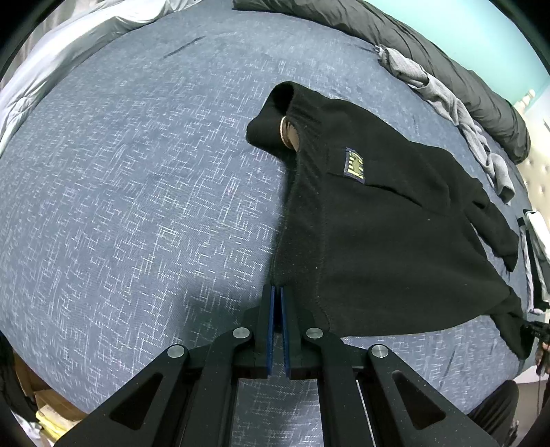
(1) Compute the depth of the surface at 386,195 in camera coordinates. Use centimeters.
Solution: Approx. 21.6 centimeters
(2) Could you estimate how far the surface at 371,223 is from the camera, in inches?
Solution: Approx. 7.8 inches
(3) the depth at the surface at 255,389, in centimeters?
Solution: Approx. 13.7 centimeters
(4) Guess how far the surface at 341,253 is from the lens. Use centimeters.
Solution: Approx. 18.5 centimeters
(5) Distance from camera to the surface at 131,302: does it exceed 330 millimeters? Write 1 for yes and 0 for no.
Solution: 0
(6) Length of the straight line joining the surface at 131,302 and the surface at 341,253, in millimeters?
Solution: Approx. 186 millimeters
